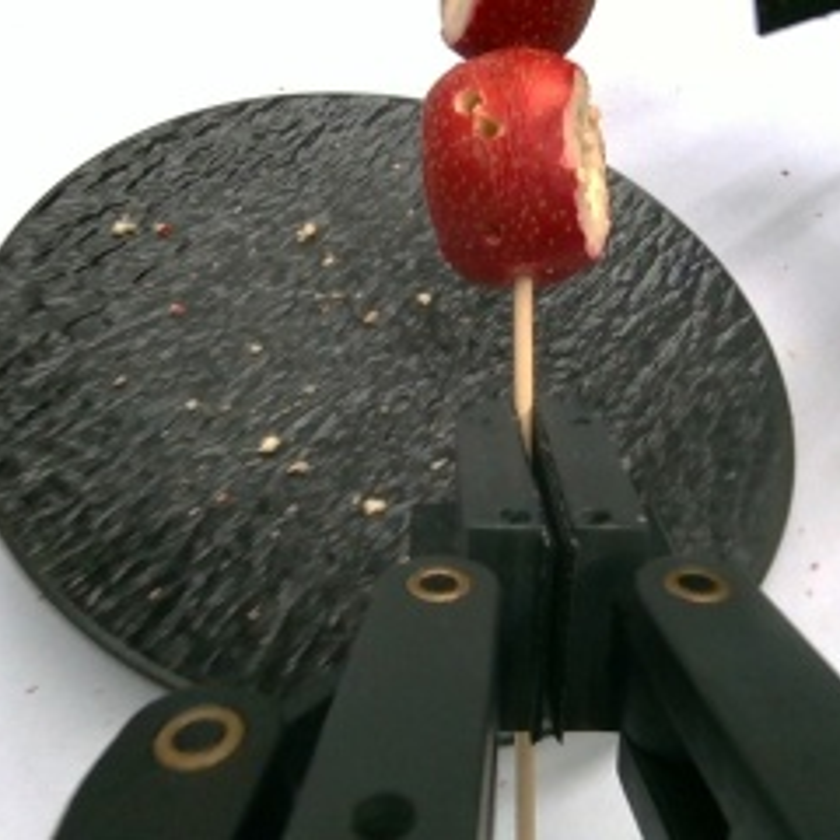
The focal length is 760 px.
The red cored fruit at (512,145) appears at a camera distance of 9 centimetres.
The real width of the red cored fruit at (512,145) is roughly 2 centimetres.
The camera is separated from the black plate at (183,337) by 20 centimetres.
